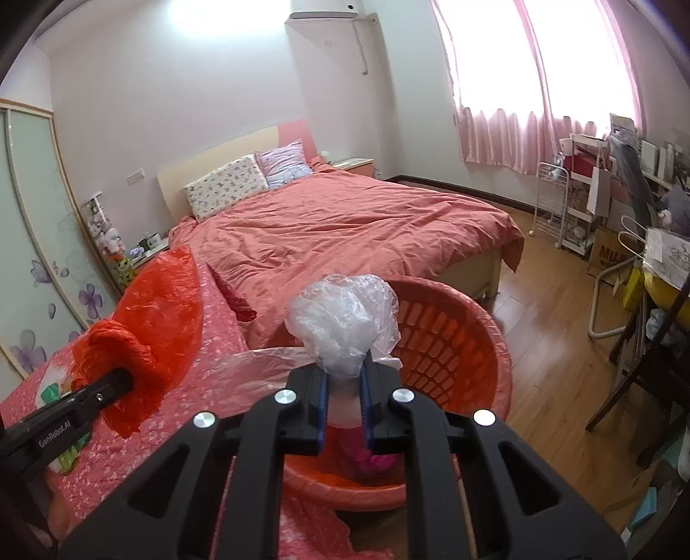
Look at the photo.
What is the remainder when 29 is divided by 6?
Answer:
The remainder is 5, because 6 times 4 is 24 and 29 minus 24 is 5.
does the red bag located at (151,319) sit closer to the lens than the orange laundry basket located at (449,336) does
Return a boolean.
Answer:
true
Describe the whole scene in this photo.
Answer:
This is a bright bedroom with a large bed, pale walls, a wooden floor and pink curtains at the window. In the foreground, a dark gripper is at a clear plastic bag in front of a plastic basket, with a red plastic bag to the left. The right side of the room is cluttered with shelves, papers and a chair.
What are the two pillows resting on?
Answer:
The bed, by the headboard
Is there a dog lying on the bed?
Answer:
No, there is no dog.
